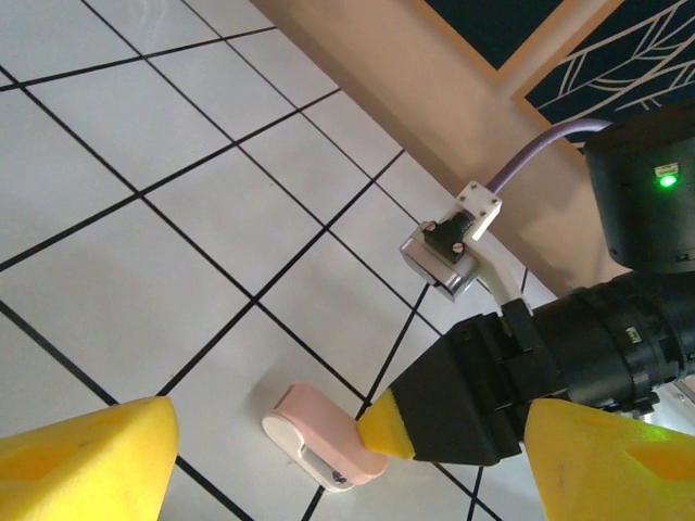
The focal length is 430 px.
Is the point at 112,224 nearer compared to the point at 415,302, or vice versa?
the point at 112,224

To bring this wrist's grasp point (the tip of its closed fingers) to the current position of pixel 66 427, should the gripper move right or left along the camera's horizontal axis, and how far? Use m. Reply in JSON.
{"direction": "left", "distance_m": 0.051}

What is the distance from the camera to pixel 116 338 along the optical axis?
8.74 inches

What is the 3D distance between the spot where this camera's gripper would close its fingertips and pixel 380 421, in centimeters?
12.6

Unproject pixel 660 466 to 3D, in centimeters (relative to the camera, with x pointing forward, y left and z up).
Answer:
(6.9, -5.1, -3.3)

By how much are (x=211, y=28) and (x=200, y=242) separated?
0.830 feet

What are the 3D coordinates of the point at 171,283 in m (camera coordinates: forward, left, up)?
(0.254, 0.104, -0.012)

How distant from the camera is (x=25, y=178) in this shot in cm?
23.9

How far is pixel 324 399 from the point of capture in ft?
0.77

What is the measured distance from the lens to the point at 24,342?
0.654ft

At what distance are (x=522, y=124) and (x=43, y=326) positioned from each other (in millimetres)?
489

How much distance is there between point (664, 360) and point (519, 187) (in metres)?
0.38

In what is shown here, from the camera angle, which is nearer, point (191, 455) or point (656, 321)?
point (656, 321)

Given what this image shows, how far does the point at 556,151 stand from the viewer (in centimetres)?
49.0

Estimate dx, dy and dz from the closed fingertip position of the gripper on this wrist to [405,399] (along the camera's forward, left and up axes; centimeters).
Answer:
(11.1, -2.7, -3.1)

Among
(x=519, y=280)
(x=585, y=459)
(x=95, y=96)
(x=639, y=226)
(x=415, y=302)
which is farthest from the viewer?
(x=519, y=280)

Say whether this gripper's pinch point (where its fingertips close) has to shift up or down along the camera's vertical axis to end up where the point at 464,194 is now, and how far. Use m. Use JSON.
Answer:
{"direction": "up", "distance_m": 0.071}

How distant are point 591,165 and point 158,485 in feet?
0.66

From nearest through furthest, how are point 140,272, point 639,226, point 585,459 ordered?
point 585,459 < point 639,226 < point 140,272

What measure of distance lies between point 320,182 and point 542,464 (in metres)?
0.32

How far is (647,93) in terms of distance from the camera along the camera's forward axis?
0.43 metres

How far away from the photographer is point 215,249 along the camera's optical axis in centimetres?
28.4

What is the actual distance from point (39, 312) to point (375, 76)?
0.45m

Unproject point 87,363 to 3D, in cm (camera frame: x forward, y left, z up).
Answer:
(20.9, 12.7, -4.9)

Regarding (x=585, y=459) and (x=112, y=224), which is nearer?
(x=585, y=459)

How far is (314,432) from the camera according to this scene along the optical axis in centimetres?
22.0

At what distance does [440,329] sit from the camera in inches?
14.31
